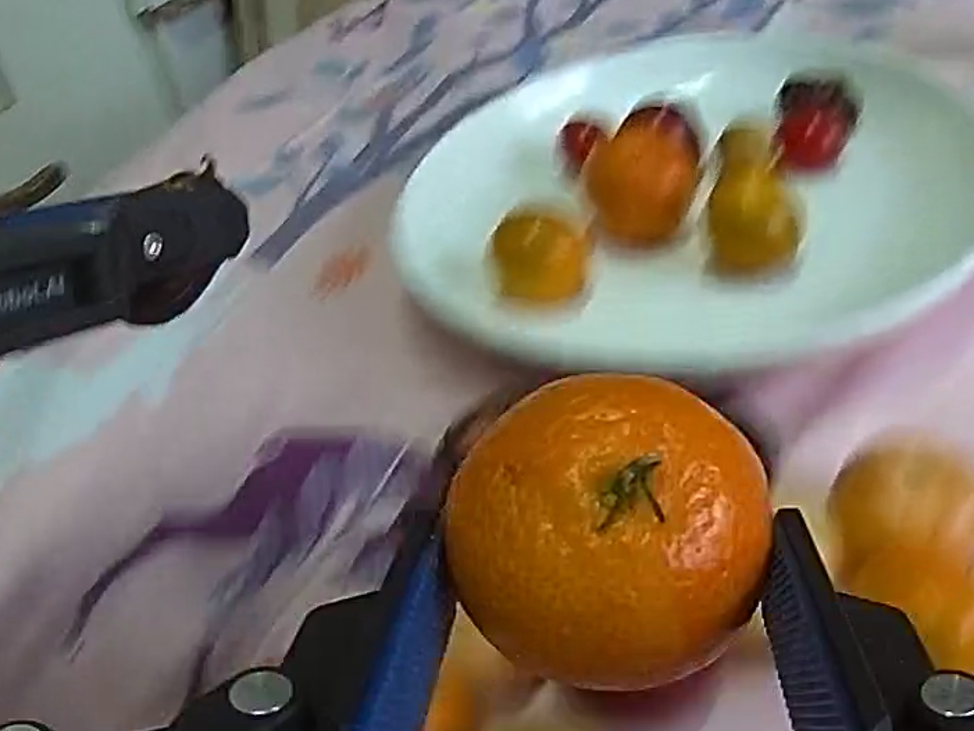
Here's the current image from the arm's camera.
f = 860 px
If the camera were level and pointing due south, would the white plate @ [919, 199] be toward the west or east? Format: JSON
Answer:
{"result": "west"}
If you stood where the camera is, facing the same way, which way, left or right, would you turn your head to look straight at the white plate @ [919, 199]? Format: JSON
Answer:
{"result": "right"}
